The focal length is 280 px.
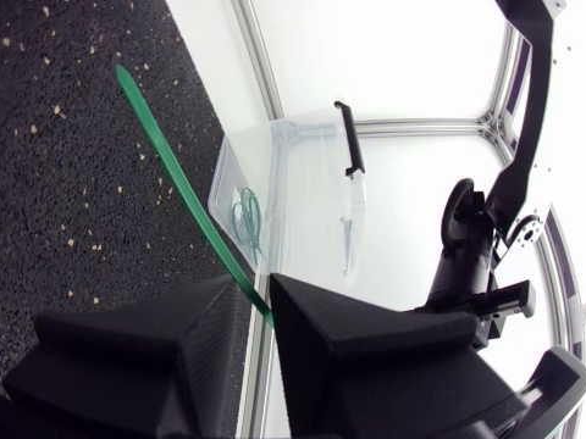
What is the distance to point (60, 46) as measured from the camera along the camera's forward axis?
3.88 inches

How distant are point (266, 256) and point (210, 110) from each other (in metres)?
0.246

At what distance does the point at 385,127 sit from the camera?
79.8 centimetres

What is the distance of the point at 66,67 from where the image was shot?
0.109 metres

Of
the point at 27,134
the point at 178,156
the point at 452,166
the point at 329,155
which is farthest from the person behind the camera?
the point at 452,166

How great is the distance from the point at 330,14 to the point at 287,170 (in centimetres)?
50.0

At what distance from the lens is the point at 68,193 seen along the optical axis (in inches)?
4.85

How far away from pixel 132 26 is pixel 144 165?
12.8 cm

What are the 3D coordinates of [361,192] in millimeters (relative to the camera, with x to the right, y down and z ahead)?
(68, -26, 265)

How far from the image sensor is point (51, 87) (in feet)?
0.329

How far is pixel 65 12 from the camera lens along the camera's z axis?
93 millimetres

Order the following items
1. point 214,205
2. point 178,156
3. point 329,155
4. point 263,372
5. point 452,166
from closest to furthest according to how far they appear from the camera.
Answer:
point 178,156 → point 329,155 → point 214,205 → point 263,372 → point 452,166

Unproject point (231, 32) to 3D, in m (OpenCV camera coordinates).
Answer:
(-0.115, -0.383, 0.463)

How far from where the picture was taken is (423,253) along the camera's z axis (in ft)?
2.028

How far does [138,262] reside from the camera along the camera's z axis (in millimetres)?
190

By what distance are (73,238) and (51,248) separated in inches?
0.72

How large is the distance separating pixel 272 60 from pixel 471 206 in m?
0.626

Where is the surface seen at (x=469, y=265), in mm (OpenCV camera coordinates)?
(157, 41, 207)

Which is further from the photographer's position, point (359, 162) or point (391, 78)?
point (391, 78)

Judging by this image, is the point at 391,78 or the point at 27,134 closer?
the point at 27,134

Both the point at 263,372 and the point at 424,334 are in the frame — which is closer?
the point at 424,334

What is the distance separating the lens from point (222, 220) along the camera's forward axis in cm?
35.8

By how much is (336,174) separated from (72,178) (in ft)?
0.790
